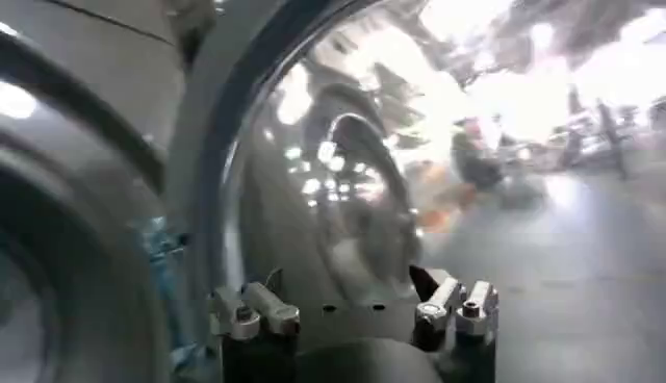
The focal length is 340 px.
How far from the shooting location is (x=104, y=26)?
1.289 ft
